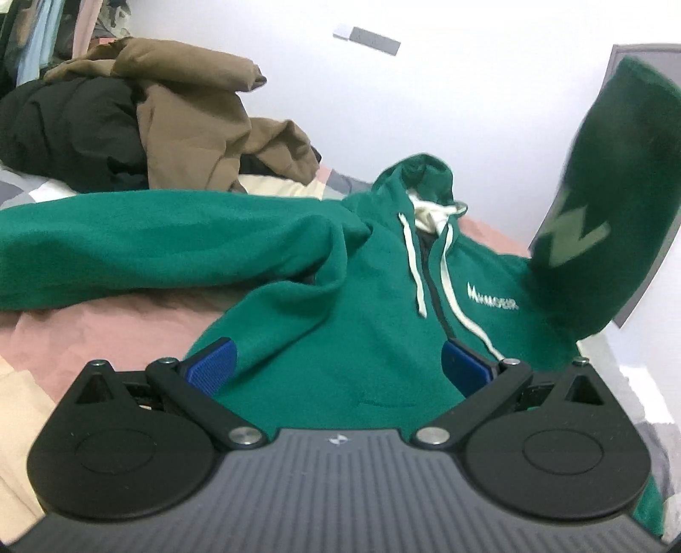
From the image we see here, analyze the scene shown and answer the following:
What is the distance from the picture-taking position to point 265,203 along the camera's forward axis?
0.31m

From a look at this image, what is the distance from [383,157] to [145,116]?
4.858 ft

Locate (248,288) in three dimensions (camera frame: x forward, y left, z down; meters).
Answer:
(0.290, 0.087, 0.015)

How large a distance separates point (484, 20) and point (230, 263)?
1.94 metres

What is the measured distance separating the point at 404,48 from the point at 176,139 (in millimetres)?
1536

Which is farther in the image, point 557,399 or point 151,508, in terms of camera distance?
point 557,399

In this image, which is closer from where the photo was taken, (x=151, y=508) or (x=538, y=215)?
(x=151, y=508)

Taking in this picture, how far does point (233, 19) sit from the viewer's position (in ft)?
4.31

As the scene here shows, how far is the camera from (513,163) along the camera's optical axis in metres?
1.65

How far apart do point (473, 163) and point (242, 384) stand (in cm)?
182.3

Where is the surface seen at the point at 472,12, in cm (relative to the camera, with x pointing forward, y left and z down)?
(123.7, -72.2, -145.1)

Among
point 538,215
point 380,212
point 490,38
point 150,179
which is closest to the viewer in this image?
point 150,179

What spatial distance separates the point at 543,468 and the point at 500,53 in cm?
200.9

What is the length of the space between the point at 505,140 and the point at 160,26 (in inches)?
87.13

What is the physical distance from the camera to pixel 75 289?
0.624ft

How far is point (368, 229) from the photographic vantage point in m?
0.42

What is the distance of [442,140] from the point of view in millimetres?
1626

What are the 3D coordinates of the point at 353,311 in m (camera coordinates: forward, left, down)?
(0.327, -0.011, 0.039)

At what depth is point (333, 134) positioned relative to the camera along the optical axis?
1649 mm

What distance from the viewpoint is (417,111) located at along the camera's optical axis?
1.56m

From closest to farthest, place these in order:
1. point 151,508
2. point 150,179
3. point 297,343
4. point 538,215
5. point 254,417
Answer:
point 151,508
point 254,417
point 297,343
point 150,179
point 538,215

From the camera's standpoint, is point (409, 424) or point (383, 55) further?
point (383, 55)

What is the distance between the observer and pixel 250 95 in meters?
1.54
